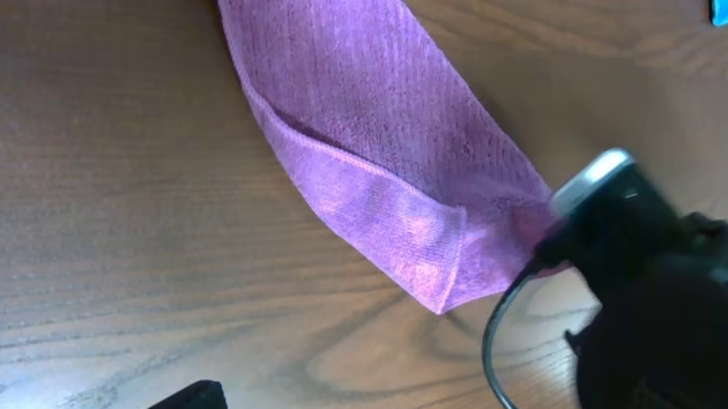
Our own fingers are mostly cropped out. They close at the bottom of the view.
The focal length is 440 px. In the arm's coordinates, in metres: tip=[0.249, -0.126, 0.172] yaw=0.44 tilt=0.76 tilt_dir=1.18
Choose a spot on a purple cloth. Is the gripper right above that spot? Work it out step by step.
Purple cloth: pixel (422, 184)
Going straight down, the gripper lands at: (232, 309)
Gap right in the picture ≈ 0.118 m
Gap up in the picture ≈ 0.079 m
Picture right, in the arm's axes = (cos(yaw), sin(yaw)) = (cos(0.44), sin(0.44)) = (0.905, 0.426)
Picture up, in the arm's axes = (-sin(yaw), cos(yaw)) = (-0.426, 0.905)
Move = gap right * picture right + gap up * picture up = 0.118 * (0.905, 0.426) + 0.079 * (-0.426, 0.905) = (0.073, 0.122) m
Target = tip + move = (0.249, -0.126) + (0.073, 0.122) = (0.322, -0.004) m
Length of the move = sqrt(0.073^2 + 0.122^2) = 0.142 m
Lined up (within 0.02 m)? 0.142 >= 0.02, so no
